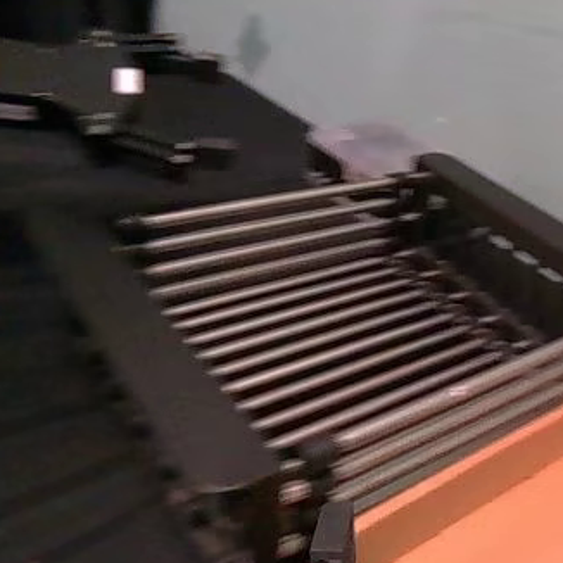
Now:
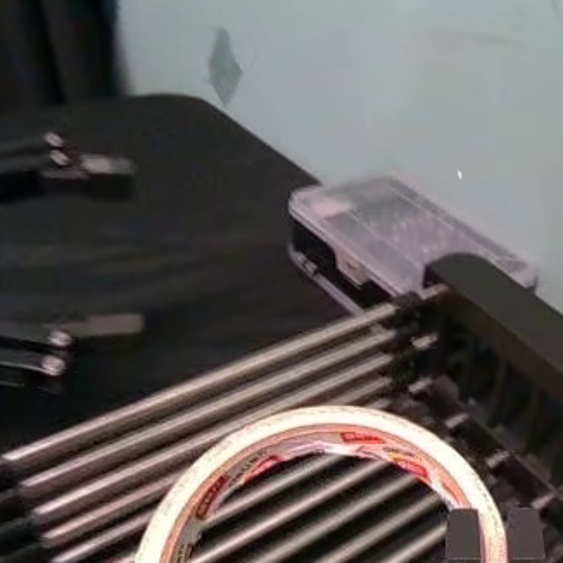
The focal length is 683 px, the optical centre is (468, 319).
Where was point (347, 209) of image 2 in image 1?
[353, 138]
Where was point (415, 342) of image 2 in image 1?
[401, 216]
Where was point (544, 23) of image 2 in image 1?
[507, 1]
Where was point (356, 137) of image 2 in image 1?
[361, 96]
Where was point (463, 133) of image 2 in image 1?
[445, 87]
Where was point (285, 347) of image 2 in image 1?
[315, 190]
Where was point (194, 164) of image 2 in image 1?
[226, 115]
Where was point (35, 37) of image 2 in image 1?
[87, 15]
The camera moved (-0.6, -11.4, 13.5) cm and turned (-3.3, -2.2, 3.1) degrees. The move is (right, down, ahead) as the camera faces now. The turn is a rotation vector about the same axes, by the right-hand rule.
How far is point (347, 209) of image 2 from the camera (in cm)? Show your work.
Same point in image 1: (353, 138)
Lens distortion: small
Without the rotation = (353, 138) rotated by (3.3, 2.2, -3.1) degrees = (367, 102)
Parallax in y = 102 − 209 = -107 px
Pixels from centre = 102 − 319 = -217 px
Depth = (focal length × move down − pixels from centre × move ahead) ÷ parallax = (683 × (-11.4) − (-217) × 13.5) ÷ (-107) = (-7786.2 − (-2929.5)) ÷ (-107) = -4856.7 ÷ (-107) = 45.4 cm
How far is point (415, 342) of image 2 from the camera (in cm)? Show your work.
Same point in image 1: (401, 216)
Lens distortion: small
Without the rotation = (401, 216) rotated by (3.3, 2.2, -3.1) degrees = (420, 179)
Parallax in y = 179 − 342 = -163 px
Pixels from centre = 179 − 319 = -140 px
Depth = (focal length × move down − pixels from centre × move ahead) ÷ parallax = (683 × (-11.4) − (-140) × 13.5) ÷ (-163) = (-7786.2 − (-1890)) ÷ (-163) = -5896.2 ÷ (-163) = 36.2 cm
